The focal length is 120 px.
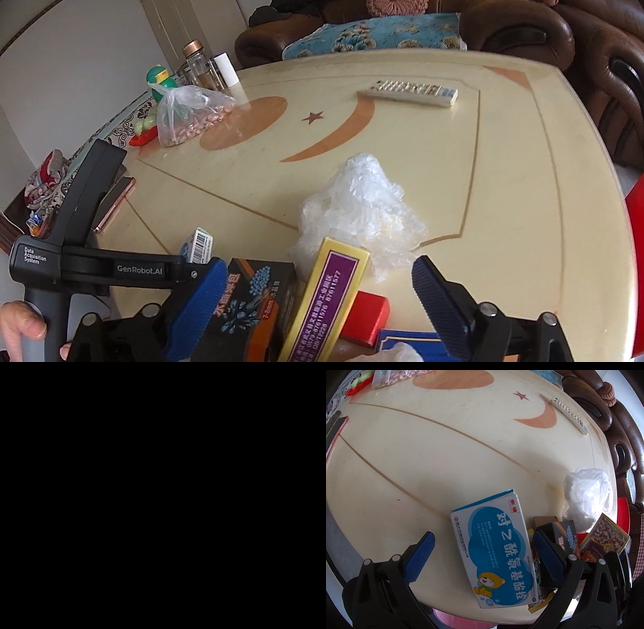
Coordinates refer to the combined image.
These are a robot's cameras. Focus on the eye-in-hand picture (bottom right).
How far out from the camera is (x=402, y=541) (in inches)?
4.19

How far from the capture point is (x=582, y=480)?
0.421ft

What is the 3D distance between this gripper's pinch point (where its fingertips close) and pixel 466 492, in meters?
0.05

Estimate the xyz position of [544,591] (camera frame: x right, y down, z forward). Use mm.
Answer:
(63, 98, 90)

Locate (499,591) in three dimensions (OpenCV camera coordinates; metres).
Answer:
(0.013, 0.087, 0.089)

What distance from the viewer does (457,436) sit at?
0.14 meters

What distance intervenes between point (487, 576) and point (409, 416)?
0.23 meters

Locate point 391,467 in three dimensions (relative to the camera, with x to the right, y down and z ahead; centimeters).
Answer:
(-11.7, -3.9, 11.7)

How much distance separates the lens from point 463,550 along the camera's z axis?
0.331ft

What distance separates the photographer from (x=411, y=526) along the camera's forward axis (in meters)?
0.11

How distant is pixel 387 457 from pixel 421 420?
72mm

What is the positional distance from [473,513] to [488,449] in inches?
3.55

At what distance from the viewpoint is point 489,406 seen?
0.17 metres

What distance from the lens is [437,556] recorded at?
0.370ft

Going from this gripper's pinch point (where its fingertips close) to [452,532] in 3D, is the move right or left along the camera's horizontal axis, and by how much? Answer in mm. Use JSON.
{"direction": "left", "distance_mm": 34}

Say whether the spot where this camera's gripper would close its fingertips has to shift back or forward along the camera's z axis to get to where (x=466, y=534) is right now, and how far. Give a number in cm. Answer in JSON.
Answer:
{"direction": "back", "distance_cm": 3.0}

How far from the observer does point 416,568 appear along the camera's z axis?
69 millimetres

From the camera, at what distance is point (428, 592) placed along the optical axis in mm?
100

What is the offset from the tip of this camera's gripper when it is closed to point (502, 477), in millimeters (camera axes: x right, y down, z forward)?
(20, -59, 14)

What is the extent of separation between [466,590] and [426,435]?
0.651ft

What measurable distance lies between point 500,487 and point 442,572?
0.387 feet

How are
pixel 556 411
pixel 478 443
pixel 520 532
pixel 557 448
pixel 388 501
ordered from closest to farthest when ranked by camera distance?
pixel 520 532, pixel 388 501, pixel 478 443, pixel 557 448, pixel 556 411

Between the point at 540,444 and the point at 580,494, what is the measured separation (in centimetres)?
10.1

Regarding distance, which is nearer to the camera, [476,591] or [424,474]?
[476,591]

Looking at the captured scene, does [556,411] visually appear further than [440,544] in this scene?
Yes

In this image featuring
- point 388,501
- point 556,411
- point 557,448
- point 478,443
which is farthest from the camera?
point 556,411

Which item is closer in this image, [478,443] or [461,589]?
[461,589]
